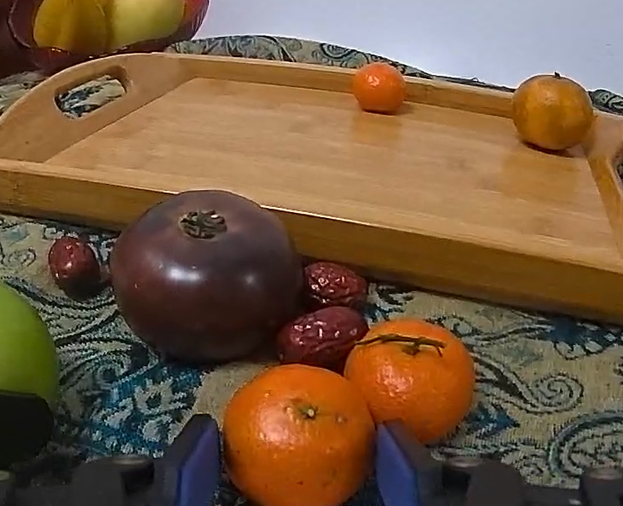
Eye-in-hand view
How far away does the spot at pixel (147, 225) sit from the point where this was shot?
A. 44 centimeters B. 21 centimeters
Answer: B
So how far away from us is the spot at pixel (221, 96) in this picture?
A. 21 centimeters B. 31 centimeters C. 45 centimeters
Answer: C
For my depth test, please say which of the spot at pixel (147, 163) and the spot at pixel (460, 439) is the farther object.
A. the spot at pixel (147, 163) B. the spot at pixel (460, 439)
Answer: A
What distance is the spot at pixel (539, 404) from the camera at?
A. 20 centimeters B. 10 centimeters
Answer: A
